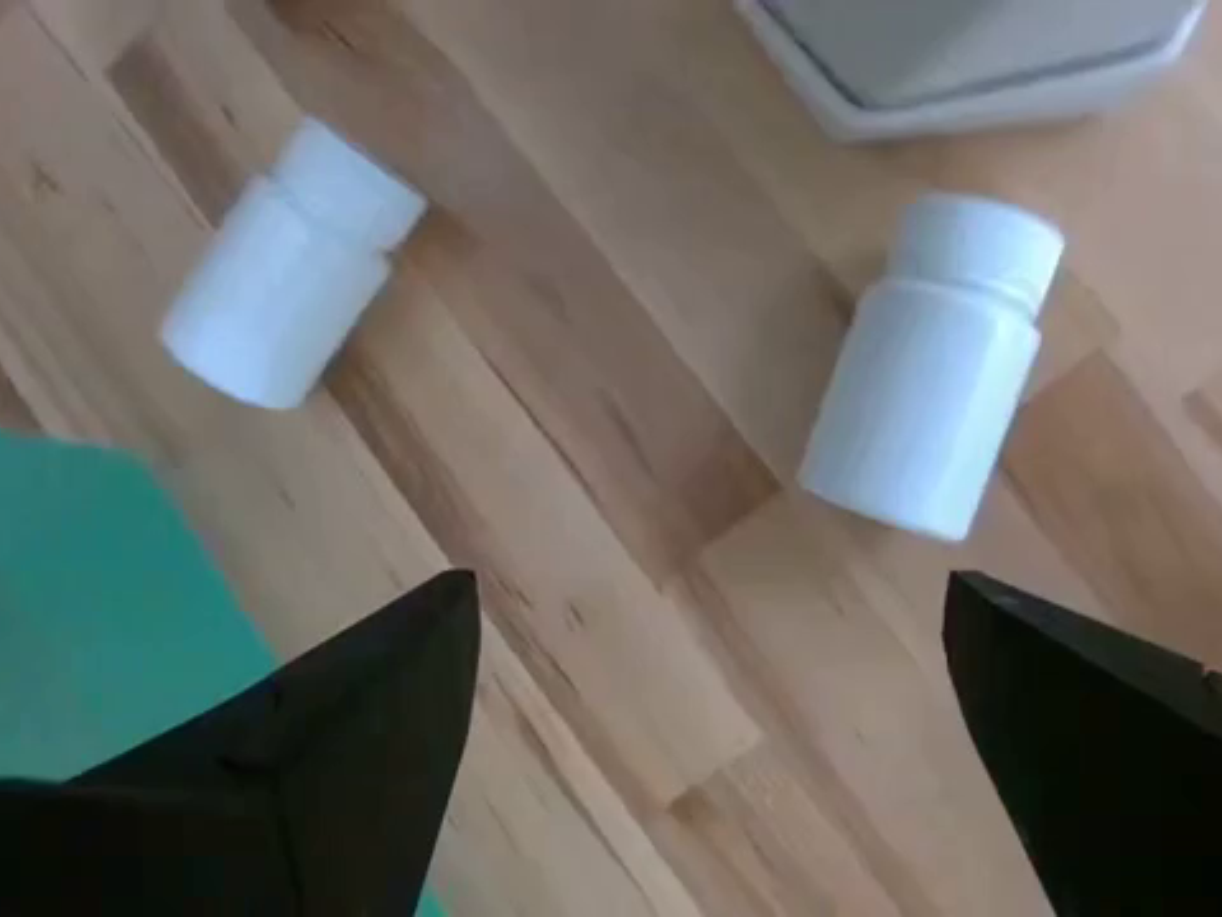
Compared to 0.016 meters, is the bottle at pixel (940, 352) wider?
yes
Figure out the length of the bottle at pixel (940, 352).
Maybe 0.070 meters.
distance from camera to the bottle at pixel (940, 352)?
Around 0.174 meters.
